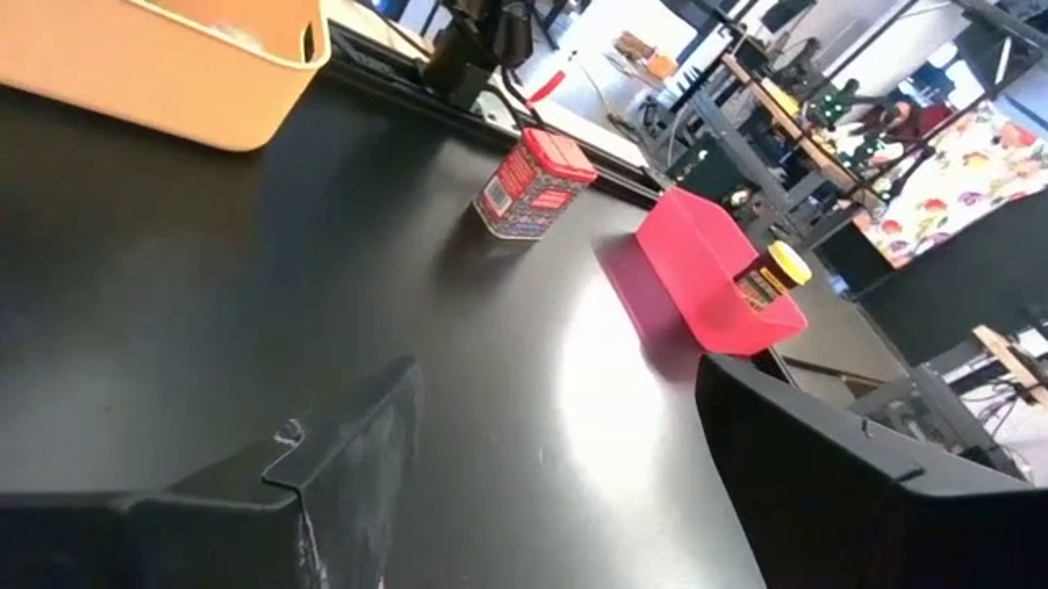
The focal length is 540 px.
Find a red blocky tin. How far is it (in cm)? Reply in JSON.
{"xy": [544, 172], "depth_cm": 40.6}
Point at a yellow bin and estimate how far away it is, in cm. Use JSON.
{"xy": [194, 67], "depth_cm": 26.9}
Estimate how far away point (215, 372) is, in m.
0.237
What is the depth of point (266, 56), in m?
0.272
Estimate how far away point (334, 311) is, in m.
0.298
